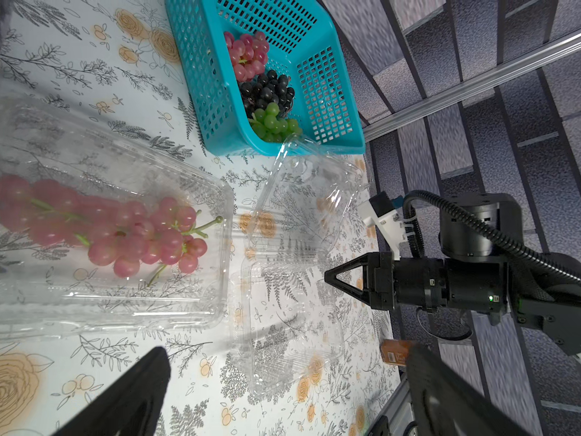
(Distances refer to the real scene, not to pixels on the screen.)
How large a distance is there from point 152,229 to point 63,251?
0.065m

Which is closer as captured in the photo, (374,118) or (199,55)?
(199,55)

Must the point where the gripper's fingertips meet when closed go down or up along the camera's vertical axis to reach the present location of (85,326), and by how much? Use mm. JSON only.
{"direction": "down", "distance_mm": 31}

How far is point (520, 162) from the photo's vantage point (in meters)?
0.626

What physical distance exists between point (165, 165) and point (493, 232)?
340 millimetres

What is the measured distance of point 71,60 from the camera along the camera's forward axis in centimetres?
21.7

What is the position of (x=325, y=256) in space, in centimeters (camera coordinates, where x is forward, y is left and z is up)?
(50.2, -7.2, -7.4)

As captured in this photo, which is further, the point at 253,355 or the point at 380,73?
the point at 380,73

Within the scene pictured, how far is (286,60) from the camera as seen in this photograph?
1.675 ft

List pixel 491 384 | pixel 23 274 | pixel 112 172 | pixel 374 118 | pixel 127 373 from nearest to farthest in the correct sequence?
pixel 127 373 < pixel 23 274 < pixel 112 172 < pixel 491 384 < pixel 374 118

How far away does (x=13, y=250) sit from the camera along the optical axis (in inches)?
6.66

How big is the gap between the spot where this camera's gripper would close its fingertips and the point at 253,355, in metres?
0.252

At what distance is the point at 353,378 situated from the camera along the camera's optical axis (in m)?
0.496

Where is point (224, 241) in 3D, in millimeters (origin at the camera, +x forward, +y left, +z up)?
(312, 85, -28)

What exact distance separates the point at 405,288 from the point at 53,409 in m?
0.333

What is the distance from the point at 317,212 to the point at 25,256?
1.376 feet

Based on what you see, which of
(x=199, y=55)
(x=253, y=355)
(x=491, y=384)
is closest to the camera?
(x=199, y=55)

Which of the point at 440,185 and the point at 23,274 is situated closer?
the point at 23,274

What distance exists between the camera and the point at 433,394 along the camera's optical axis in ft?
0.229

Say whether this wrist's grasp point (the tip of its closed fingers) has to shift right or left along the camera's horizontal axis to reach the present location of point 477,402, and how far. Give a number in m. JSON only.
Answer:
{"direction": "right", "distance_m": 0.046}

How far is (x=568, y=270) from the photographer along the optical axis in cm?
23.4

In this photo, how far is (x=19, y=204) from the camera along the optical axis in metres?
0.164

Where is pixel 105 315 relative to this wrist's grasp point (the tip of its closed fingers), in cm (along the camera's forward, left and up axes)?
(10.8, 15.4, -2.7)

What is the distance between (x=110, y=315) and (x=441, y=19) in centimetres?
73.3

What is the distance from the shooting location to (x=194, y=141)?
1.008 ft

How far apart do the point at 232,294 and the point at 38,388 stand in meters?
0.176

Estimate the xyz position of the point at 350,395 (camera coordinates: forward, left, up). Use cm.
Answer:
(47.3, -11.4, -31.8)
